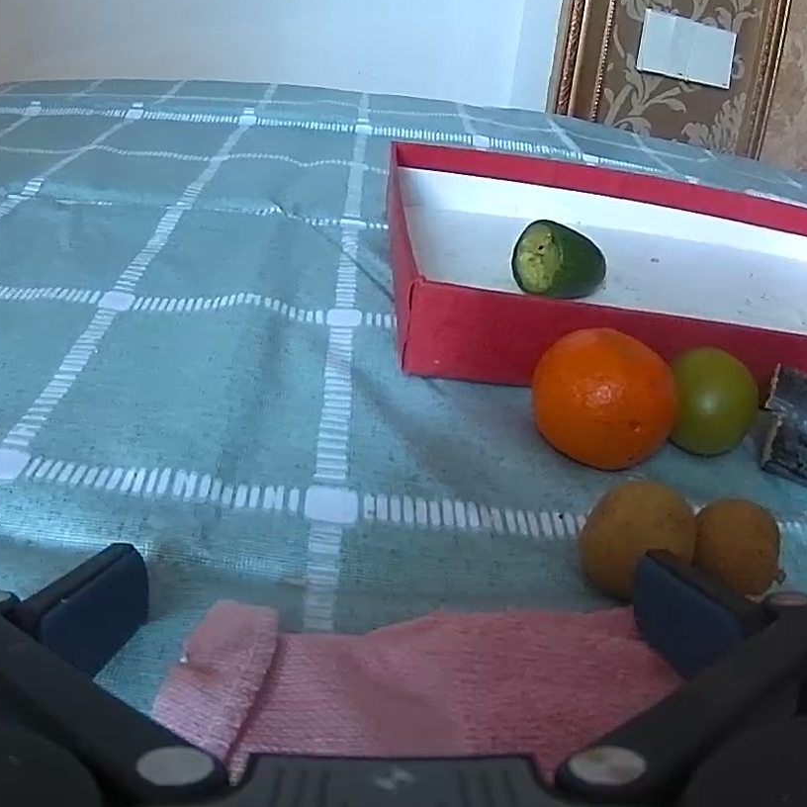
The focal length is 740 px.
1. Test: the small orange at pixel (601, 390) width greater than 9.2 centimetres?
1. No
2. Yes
1
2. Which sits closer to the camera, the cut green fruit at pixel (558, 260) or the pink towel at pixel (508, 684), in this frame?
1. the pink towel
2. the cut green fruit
1
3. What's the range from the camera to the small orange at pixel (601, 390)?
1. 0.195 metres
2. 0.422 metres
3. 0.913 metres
1
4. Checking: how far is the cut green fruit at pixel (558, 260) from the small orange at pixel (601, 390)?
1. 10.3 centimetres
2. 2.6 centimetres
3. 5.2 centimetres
1
